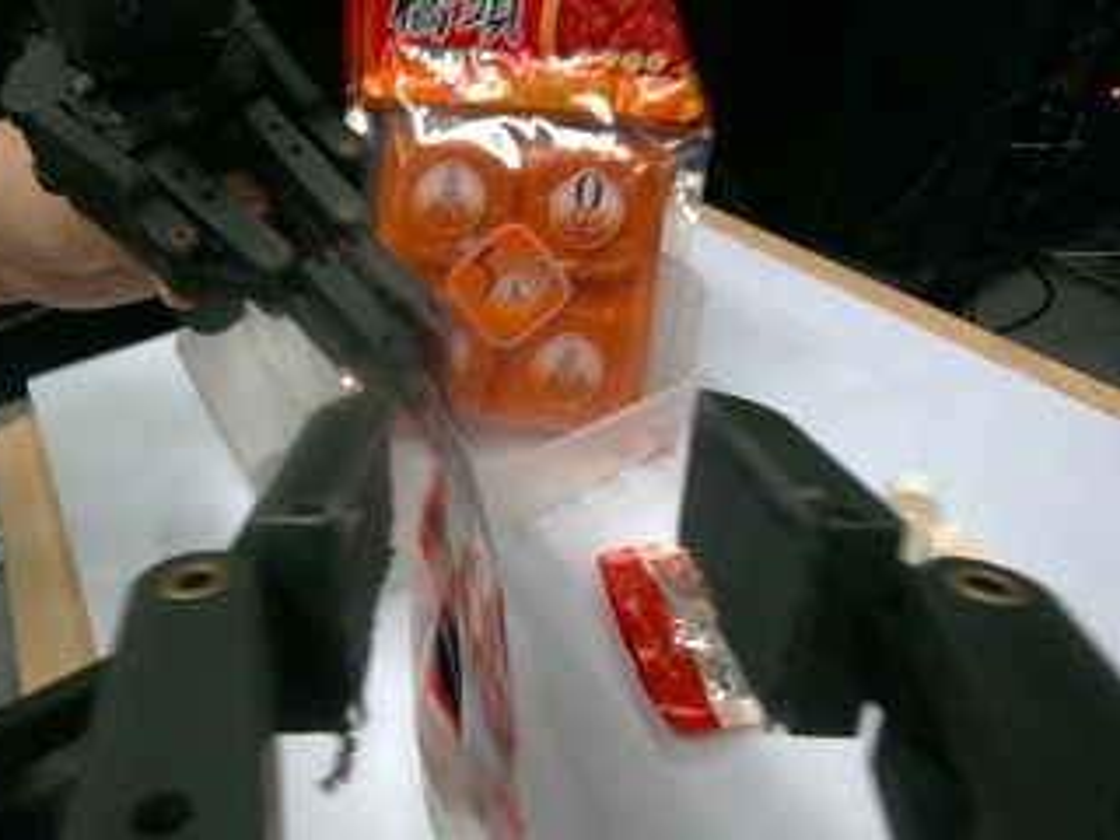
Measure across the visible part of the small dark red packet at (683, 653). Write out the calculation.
Real size: about 8.6 cm
Opposite edges: (635, 547), (718, 729)
Size in pixels = sqrt((718 - 635)^2 + (729 - 547)^2) = 200 px
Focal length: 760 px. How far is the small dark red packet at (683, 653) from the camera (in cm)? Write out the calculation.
Depth = focal length * real size / size in pixels = 760 * 8.6 / 200 = 32.7 cm
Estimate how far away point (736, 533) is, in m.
0.09
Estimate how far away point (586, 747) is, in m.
0.29
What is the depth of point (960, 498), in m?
0.37
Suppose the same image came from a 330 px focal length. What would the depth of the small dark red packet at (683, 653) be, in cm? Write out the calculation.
Depth = focal length * real size / size in pixels = 330 * 8.6 / 200 = 14.2 cm
